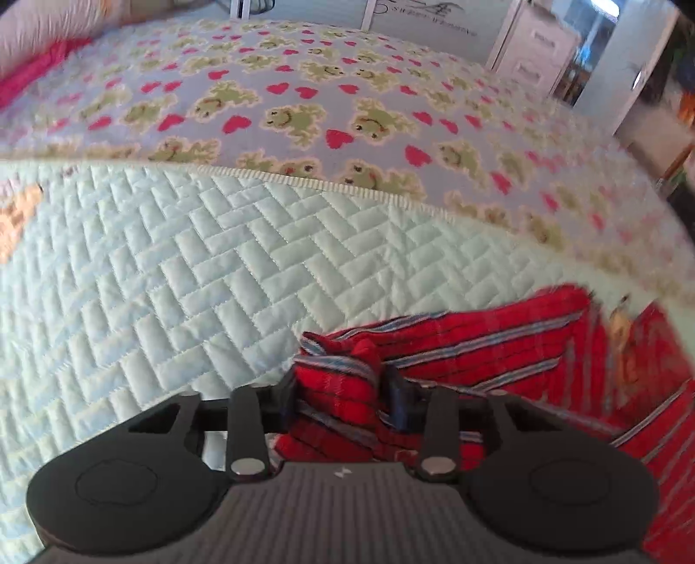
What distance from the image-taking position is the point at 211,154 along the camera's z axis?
0.235m

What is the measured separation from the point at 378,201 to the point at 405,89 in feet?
0.914

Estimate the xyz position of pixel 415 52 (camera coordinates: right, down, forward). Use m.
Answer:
(0.153, -0.513, 0.530)

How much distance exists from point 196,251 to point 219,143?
129mm

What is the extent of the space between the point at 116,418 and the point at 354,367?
0.115m

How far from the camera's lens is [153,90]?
287mm

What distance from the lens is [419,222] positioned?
221 mm

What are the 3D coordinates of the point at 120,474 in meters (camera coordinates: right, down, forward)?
(-0.047, 0.038, 0.048)

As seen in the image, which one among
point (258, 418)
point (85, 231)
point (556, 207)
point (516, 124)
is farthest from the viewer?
point (516, 124)

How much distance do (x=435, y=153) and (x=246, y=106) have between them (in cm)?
20.2

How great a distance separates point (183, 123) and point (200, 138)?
0.041 m

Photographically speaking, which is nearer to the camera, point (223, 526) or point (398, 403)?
point (223, 526)

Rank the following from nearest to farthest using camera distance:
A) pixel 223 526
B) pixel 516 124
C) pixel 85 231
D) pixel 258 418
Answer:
pixel 223 526, pixel 258 418, pixel 85 231, pixel 516 124

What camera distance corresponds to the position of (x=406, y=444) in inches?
4.97

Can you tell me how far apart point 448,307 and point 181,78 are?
417 mm

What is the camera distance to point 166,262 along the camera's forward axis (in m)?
0.166

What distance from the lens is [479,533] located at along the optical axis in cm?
4.0

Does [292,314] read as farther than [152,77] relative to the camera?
No

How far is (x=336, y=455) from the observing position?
4.43 inches

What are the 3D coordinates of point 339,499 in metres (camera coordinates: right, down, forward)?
(-0.001, 0.038, 0.051)

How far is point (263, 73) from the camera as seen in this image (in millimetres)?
338

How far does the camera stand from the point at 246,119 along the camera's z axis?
271 millimetres

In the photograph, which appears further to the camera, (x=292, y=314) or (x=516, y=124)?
(x=516, y=124)
